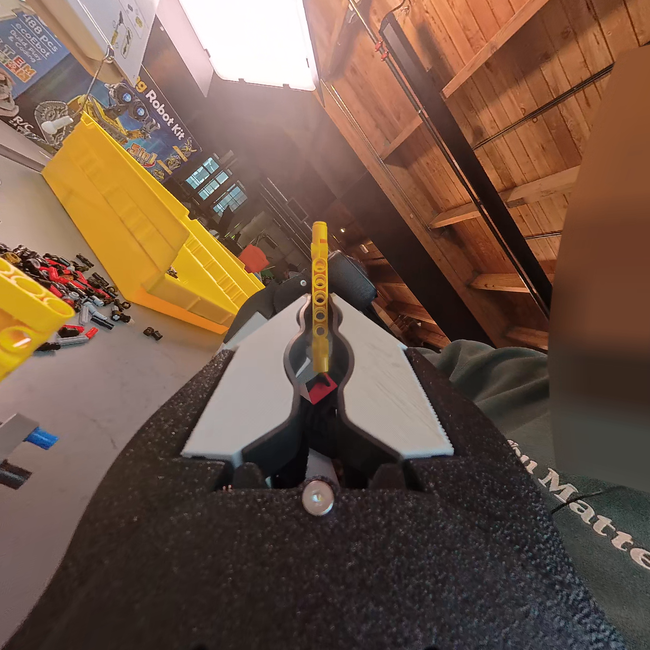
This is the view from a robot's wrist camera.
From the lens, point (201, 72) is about 2.0 feet away.
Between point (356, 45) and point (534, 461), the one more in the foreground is point (534, 461).
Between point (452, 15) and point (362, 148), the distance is 5.4 feet.
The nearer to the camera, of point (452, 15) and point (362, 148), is point (452, 15).
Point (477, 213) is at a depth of 10.5 feet.
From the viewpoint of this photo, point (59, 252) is 0.9 feet away.
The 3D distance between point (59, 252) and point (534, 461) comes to 1.6 feet.
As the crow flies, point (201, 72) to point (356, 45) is 12.0 feet.
